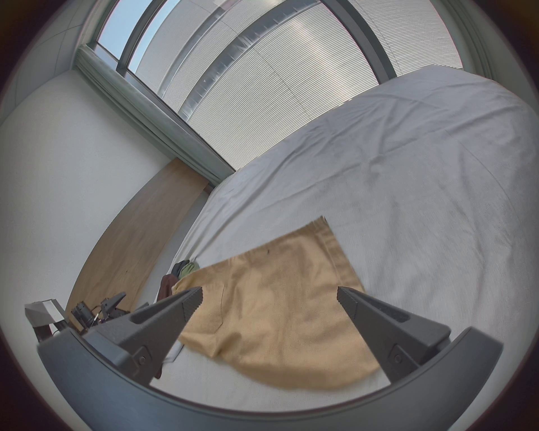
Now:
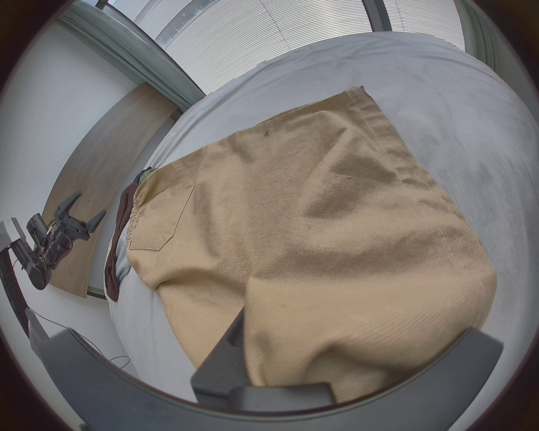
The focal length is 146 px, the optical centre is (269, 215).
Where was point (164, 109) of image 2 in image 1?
[197, 184]
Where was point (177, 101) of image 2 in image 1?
[208, 176]
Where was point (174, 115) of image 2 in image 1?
[207, 189]
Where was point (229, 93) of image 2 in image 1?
[258, 189]
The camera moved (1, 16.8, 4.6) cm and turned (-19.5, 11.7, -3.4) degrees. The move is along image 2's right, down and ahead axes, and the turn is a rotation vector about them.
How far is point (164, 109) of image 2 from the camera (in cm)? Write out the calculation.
Match in image 1: (197, 184)
Lens distortion: too large to triangulate
Estimated depth ≈ 84.6 cm
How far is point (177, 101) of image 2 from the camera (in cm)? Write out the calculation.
Match in image 1: (208, 176)
Lens distortion: too large to triangulate
Estimated depth ≈ 87.9 cm
